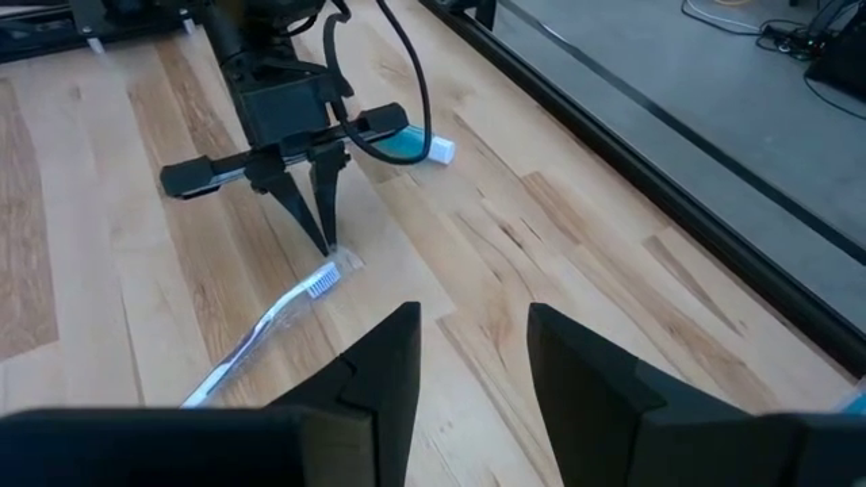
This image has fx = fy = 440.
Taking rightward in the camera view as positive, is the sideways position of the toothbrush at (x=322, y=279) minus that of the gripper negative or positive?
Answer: negative
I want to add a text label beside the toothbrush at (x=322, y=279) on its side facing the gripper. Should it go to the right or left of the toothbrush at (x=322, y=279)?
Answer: right
